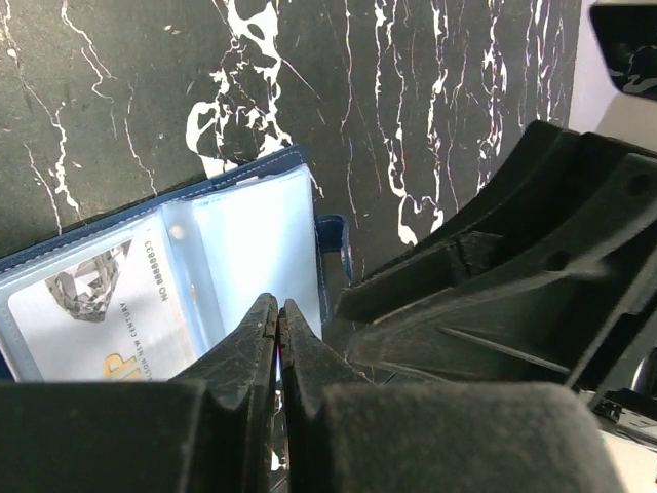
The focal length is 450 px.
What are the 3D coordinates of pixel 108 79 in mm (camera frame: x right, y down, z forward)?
(-74, -56, 143)

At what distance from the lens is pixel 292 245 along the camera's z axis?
7.74 inches

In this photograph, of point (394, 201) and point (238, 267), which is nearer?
point (238, 267)

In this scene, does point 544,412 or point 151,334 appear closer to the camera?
point 544,412

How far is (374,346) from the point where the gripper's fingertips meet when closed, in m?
0.046

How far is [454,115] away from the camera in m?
0.341

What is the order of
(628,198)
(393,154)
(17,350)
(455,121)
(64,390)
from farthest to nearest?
(455,121), (393,154), (628,198), (17,350), (64,390)

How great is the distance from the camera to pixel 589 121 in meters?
0.592

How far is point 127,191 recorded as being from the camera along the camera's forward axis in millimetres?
155

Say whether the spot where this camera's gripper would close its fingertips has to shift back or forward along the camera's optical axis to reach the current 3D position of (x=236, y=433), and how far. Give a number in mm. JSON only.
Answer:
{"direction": "back", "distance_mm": 101}

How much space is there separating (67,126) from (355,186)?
16.0 centimetres

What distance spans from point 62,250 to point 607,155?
199 millimetres

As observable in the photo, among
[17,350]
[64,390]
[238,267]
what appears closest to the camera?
[64,390]

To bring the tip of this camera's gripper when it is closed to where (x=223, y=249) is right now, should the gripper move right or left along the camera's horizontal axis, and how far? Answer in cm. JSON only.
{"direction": "left", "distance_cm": 2.4}

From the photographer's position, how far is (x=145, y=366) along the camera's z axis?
0.527 ft

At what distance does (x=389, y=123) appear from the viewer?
27.7cm

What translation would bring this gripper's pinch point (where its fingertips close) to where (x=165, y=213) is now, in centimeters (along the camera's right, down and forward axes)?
(-4.2, -3.1, 0.9)

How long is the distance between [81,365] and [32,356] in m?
0.016

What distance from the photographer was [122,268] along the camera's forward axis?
149mm

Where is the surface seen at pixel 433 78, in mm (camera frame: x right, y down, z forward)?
(70, -113, 307)

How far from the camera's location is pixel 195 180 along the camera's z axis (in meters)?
0.177

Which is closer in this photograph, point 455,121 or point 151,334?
point 151,334

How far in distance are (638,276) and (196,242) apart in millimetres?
151

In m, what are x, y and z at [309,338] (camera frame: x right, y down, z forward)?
(-0.005, 0.021, 0.102)

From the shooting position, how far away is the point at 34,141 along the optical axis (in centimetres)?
12.9

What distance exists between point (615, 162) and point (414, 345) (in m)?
0.101

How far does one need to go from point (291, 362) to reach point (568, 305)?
128mm
